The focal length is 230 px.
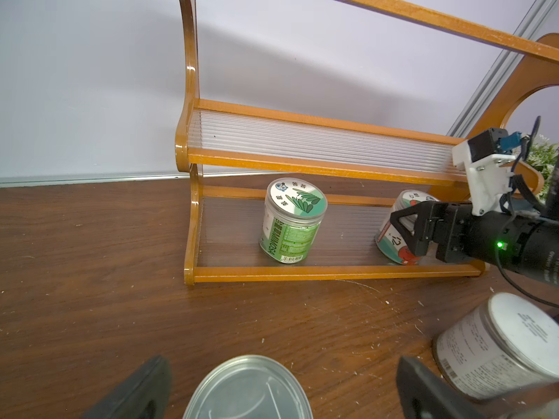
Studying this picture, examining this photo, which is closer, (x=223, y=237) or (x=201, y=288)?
(x=201, y=288)

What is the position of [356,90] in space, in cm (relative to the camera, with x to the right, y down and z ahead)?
(16.7, -23.7, 52.5)

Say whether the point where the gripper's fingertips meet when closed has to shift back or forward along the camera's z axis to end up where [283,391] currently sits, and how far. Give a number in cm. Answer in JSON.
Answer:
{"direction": "forward", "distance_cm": 4.8}

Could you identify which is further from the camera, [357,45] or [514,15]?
[514,15]

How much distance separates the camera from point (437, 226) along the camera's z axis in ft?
0.97

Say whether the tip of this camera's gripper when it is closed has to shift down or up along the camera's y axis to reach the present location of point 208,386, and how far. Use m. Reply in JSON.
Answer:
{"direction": "down", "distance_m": 0.043}

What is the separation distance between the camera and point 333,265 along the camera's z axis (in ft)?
1.20

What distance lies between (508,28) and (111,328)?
0.90 m

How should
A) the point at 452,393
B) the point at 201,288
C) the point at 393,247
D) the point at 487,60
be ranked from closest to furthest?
the point at 452,393
the point at 201,288
the point at 393,247
the point at 487,60

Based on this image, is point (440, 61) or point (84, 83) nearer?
point (84, 83)

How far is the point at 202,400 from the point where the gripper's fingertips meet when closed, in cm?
7.6

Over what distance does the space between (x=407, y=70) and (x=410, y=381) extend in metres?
0.61

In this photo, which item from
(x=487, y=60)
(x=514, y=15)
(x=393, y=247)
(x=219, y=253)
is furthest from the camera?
(x=487, y=60)

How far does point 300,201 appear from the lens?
311 mm

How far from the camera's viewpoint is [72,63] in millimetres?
350

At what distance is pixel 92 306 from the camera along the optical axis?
27.0 cm

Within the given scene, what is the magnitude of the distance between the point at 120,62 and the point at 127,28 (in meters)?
0.04

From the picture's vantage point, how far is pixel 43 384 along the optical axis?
21.1cm

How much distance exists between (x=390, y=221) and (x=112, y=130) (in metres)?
0.49

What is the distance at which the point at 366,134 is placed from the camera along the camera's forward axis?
0.39m

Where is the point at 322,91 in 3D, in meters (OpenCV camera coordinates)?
(0.089, -0.225, 0.501)

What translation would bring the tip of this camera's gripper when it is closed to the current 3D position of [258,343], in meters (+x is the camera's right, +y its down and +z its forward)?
(-0.025, 0.093, 0.180)

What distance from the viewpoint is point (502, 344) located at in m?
0.23

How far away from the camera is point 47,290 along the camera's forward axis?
274 mm

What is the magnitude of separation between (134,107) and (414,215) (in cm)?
47.3

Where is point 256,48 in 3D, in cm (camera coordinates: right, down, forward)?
(-3.8, -25.2, 41.5)

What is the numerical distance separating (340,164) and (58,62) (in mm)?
410
